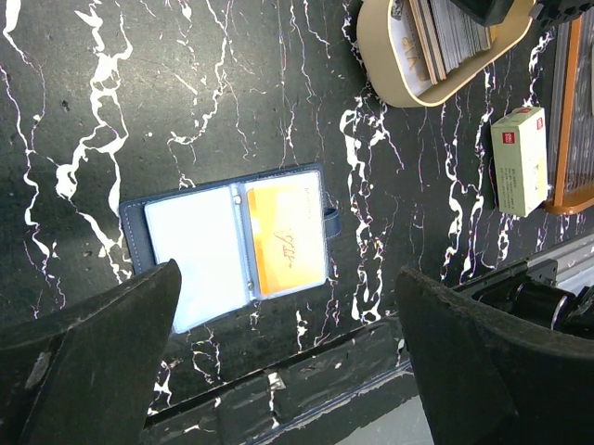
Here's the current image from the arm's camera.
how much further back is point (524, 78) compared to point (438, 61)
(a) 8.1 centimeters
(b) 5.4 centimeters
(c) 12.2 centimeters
(c)

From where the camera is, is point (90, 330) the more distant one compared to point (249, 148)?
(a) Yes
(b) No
(b)

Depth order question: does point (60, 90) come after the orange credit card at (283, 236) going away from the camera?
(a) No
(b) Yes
(a)

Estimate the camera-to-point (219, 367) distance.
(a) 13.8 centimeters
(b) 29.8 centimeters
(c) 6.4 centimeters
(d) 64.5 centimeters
(b)

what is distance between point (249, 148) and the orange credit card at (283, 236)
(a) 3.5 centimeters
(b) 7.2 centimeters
(b)

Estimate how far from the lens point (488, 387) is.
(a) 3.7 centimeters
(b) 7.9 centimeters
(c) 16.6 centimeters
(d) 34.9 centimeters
(b)

